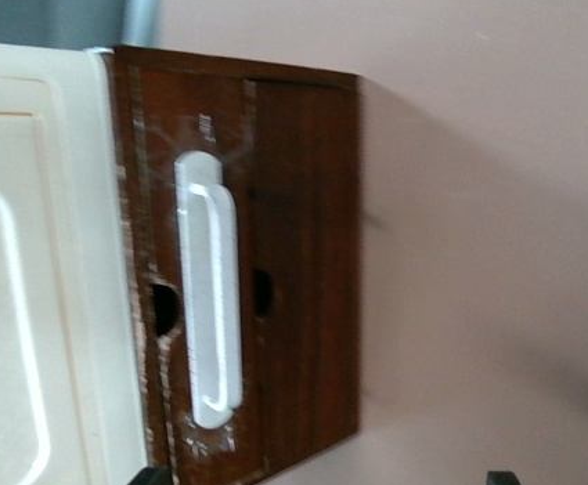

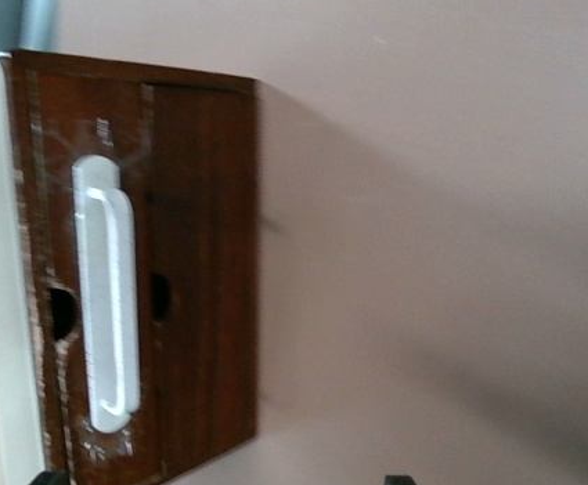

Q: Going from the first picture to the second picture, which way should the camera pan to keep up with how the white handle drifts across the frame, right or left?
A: Left
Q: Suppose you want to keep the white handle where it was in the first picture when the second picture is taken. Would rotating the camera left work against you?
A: No
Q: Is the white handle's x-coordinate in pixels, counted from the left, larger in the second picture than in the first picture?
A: No
